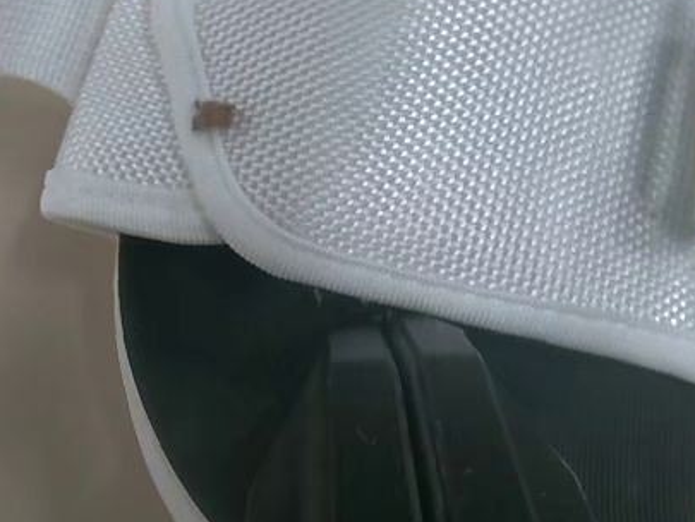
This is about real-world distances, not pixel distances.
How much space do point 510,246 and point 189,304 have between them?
46mm

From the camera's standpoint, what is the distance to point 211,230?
3.79 inches

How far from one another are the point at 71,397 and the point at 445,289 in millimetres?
65

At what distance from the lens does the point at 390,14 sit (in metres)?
0.105

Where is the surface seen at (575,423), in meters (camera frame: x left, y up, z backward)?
(-0.032, -0.023, -0.095)

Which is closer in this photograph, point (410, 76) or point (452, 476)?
point (452, 476)

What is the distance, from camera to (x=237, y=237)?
94 millimetres

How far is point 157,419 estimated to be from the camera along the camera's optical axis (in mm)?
90

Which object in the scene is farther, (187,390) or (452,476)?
(187,390)

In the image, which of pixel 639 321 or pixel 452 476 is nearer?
pixel 452 476

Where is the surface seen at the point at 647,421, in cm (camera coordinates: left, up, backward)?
(-4.3, -2.3, -9.6)

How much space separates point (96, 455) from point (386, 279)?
0.056 m

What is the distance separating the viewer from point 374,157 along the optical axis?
3.86 inches

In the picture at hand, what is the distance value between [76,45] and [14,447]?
0.225 ft

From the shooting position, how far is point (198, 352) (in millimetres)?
93

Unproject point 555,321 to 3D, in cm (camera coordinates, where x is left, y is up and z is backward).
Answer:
(-2.9, -0.9, -9.5)

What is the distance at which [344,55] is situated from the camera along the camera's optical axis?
103 millimetres

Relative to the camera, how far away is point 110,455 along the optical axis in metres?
0.106

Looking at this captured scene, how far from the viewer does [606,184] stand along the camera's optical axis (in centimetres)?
10.3

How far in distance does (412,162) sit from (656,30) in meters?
0.048
